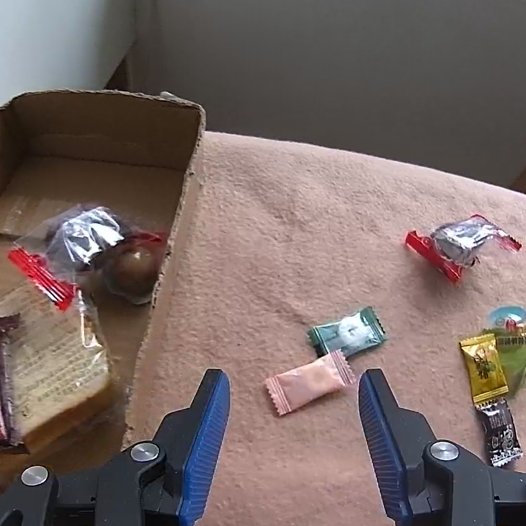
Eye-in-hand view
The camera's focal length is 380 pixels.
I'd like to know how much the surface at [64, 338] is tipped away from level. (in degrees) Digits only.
13

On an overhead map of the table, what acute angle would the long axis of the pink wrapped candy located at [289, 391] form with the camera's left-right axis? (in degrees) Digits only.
23

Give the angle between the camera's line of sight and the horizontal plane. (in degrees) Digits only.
59

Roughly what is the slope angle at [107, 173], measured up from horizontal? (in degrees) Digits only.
1

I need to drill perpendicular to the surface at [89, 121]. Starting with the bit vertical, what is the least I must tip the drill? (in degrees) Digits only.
86

